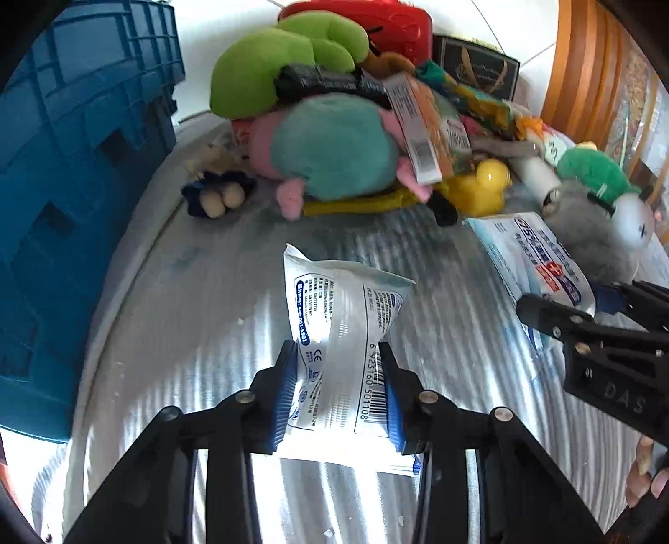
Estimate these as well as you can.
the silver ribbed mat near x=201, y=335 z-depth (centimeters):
15.1
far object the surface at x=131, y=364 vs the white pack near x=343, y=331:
surface at x=131, y=364
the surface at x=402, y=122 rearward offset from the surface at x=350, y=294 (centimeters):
3.1
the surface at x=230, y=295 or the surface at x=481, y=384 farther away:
surface at x=230, y=295
